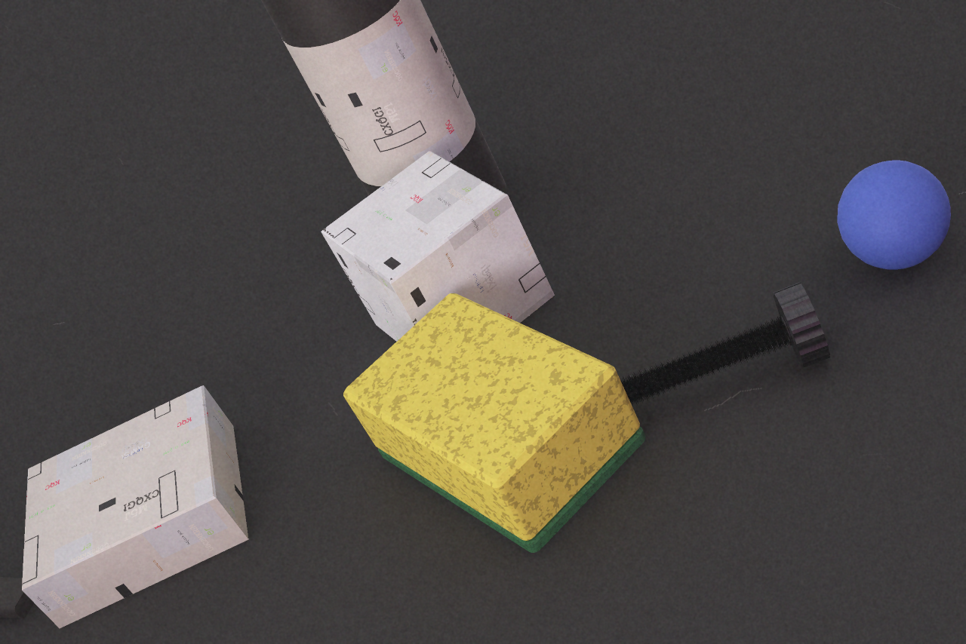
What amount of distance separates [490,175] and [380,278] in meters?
0.113

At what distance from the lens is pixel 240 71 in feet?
2.781

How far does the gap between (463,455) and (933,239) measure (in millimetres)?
184

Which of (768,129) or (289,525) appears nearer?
(289,525)

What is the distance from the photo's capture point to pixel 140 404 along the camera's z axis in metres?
0.630

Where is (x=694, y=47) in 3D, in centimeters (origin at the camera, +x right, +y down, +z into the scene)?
(10.4, -13.4, 67.2)

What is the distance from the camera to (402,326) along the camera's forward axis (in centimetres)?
55.9

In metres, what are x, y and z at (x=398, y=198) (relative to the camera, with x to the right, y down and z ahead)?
(-0.035, -0.051, 0.565)

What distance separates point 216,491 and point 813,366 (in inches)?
8.96

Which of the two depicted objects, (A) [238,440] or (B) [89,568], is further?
(A) [238,440]

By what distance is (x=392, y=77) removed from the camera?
1.877 ft

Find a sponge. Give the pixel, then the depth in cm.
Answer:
(497, 418), 47.4 cm

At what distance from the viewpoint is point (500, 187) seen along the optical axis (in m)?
0.635

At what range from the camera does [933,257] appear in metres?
0.507

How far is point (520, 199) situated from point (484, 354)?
15.0 centimetres

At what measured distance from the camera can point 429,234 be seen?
538mm

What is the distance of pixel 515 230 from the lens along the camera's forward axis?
54.8 cm

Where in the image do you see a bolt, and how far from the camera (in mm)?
[789,329], 482 mm
